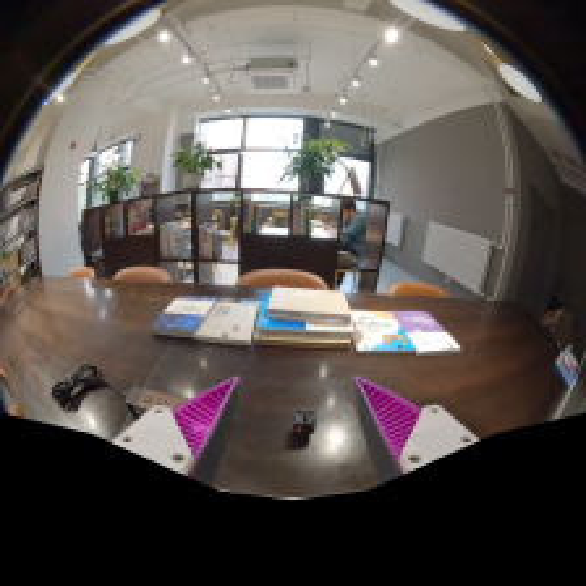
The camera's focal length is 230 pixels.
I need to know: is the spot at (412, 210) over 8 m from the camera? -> nope
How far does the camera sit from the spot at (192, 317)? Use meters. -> approx. 0.666 m
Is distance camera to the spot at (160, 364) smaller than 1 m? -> yep
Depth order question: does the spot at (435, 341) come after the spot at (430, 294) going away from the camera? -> nope
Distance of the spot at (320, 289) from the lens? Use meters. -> approx. 1.073 m
